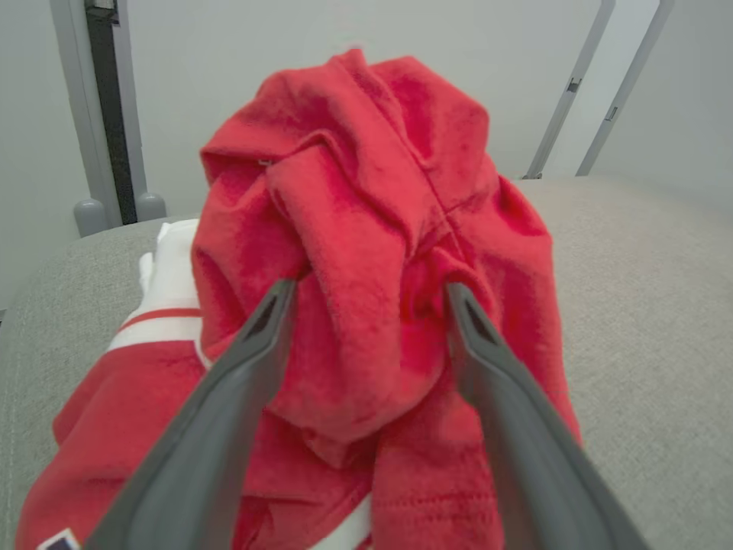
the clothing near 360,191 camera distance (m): 0.105
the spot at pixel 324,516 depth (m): 0.107
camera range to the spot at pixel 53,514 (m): 0.109
